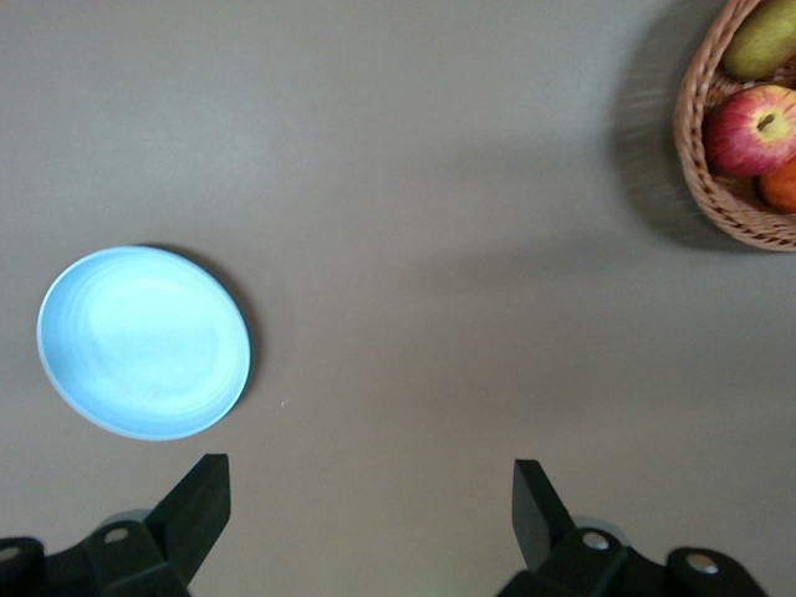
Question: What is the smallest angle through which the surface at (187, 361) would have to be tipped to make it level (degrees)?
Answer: 2

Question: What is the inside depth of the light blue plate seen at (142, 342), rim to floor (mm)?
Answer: 19

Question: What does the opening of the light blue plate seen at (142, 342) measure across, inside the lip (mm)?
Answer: 189

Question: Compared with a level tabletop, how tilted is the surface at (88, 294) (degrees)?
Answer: 20

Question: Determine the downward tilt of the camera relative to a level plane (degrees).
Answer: 74

